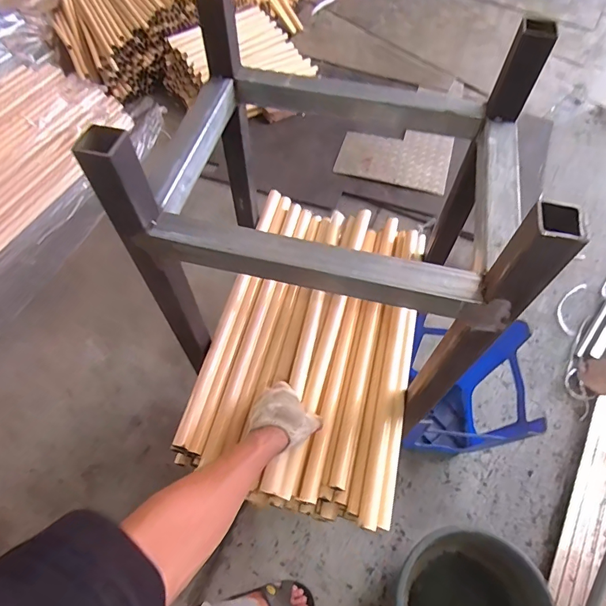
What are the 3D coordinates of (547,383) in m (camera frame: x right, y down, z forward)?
(0.865, 0.284, 1.466)

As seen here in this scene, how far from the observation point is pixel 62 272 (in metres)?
1.64

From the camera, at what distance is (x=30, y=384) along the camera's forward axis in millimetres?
1489

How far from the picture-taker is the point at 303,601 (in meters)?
1.16

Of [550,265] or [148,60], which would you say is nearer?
[550,265]

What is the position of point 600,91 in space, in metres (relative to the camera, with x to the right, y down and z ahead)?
(1.574, -1.117, 2.194)

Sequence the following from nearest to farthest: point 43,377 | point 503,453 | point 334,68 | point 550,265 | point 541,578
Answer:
point 550,265 < point 541,578 < point 503,453 < point 43,377 < point 334,68

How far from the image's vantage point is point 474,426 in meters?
1.40

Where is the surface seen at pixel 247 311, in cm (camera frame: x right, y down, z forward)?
(-10.7, 1.6, 80.0)

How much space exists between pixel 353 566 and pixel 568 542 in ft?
2.08

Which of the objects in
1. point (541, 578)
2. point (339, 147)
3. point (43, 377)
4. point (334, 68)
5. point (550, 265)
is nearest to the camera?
point (550, 265)

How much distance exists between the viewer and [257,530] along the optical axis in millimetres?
1234

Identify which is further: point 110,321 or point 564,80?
point 564,80

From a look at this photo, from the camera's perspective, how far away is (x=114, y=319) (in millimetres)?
1554

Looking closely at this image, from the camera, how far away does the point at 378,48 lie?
2365 mm

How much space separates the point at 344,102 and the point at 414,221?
0.72 m

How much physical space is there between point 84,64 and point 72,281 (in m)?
1.20

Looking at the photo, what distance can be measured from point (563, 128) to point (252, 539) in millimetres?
2321

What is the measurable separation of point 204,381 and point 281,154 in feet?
4.81

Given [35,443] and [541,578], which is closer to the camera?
[541,578]

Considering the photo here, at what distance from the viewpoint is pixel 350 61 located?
2.36 m

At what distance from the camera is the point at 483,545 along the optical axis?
118.9 centimetres

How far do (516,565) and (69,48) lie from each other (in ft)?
9.28
